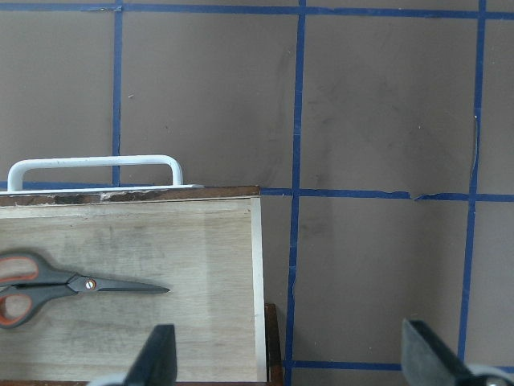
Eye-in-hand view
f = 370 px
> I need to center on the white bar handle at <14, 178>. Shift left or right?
left
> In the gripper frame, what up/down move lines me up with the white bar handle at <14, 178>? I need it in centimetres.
up by 5.2 centimetres
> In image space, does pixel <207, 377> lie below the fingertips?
yes
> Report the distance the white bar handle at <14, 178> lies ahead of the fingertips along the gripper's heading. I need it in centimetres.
approx. 20.0 centimetres
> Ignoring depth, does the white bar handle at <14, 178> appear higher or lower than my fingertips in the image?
higher
